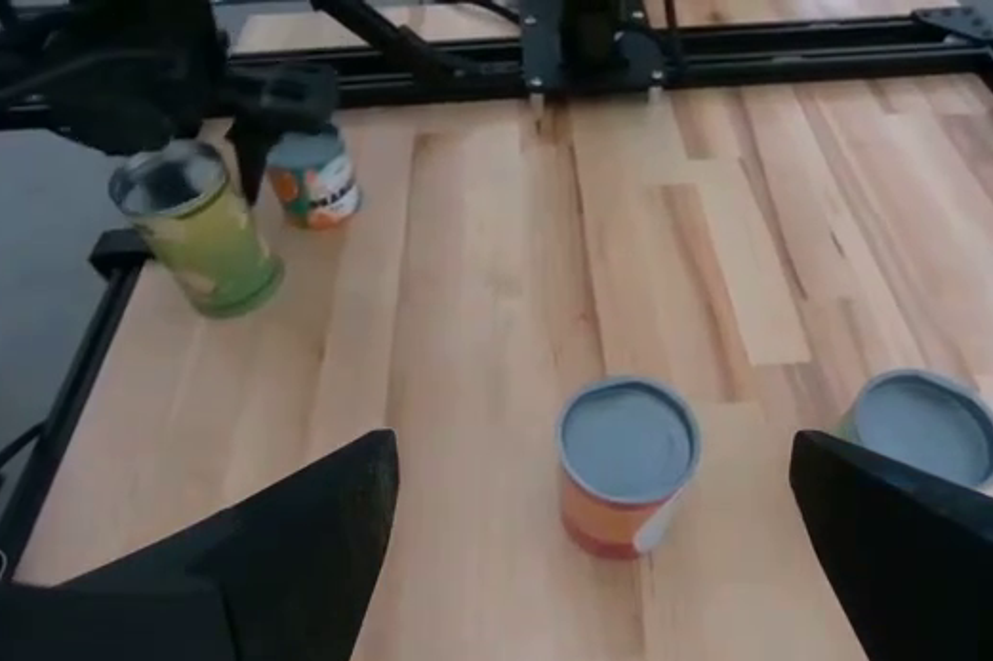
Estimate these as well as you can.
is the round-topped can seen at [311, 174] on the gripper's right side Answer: no
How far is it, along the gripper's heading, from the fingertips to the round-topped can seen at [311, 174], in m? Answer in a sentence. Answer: Along the tool axis, the round-topped can seen at [311, 174] sits beyond the tool tip by 0.37 m.
